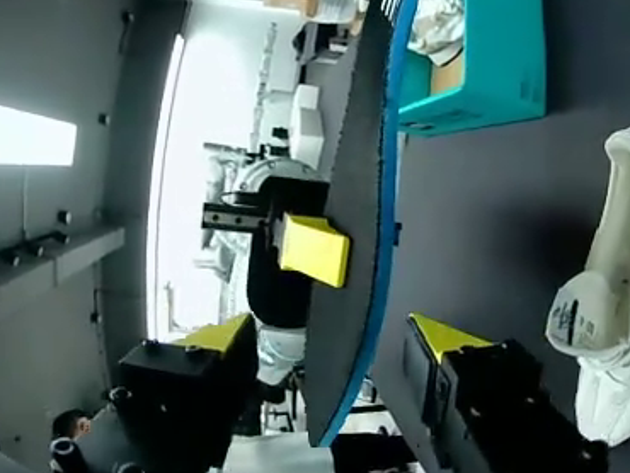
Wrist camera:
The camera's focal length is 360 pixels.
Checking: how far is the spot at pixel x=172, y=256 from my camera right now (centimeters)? Maybe 468.6 centimeters.
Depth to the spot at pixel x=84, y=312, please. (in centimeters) The camera is 417.1 centimeters from the spot at pixel x=84, y=312.
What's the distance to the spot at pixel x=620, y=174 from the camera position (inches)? About 8.0 inches from the camera.
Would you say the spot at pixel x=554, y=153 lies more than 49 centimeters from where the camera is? No.
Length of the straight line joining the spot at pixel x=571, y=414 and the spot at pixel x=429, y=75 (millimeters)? Roughly 696 millimeters.
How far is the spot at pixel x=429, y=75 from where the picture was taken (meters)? That's 0.698 meters.
